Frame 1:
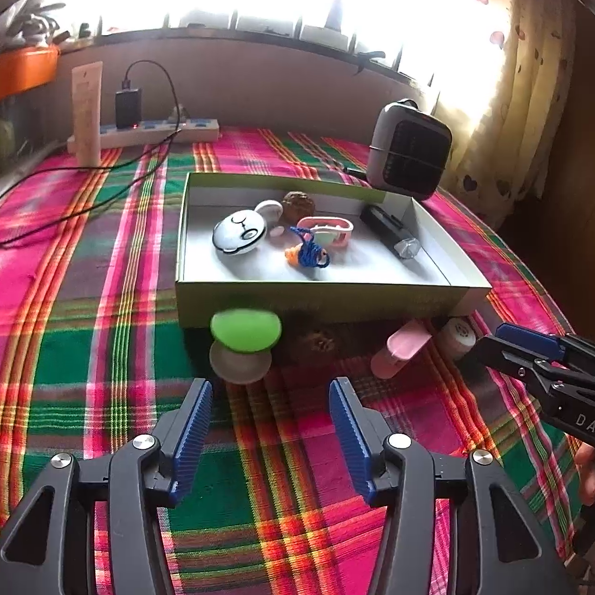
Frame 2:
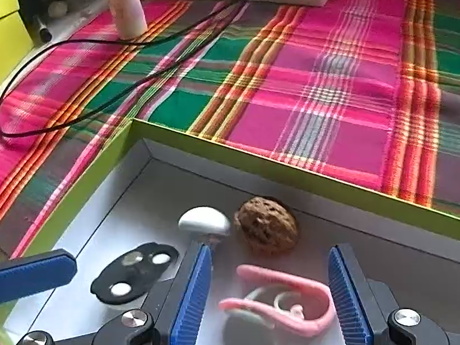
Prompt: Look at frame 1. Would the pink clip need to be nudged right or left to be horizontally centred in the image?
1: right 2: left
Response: 2: left

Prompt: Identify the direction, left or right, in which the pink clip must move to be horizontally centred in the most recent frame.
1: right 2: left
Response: 2: left

